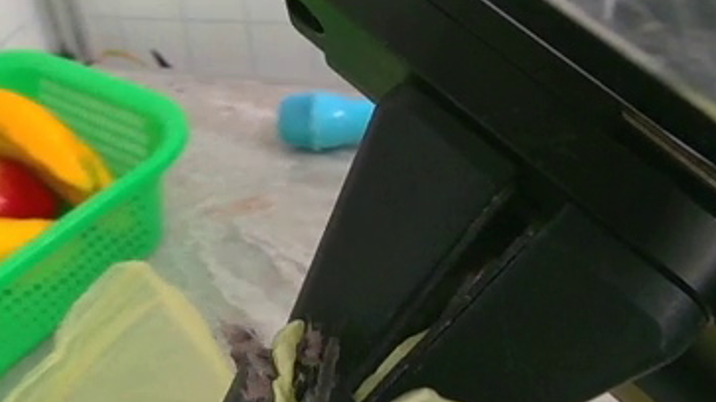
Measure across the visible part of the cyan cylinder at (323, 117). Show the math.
Physical span ≈ 4.9 cm
Opposite edges: (317, 151), (328, 91)
Span in pixels = √((328 - 317)² + (151 - 91)²) = 61 px
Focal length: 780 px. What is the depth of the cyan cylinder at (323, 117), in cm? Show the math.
Depth = focal length · physical span / span in pixels = 780 · 4.9 / 61 = 62.7 cm
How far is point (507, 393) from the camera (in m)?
0.093
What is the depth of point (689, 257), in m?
0.087
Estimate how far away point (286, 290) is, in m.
0.518
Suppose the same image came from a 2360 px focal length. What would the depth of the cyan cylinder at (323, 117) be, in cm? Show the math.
Depth = focal length · physical span / span in pixels = 2360 · 4.9 / 61 = 189.6 cm
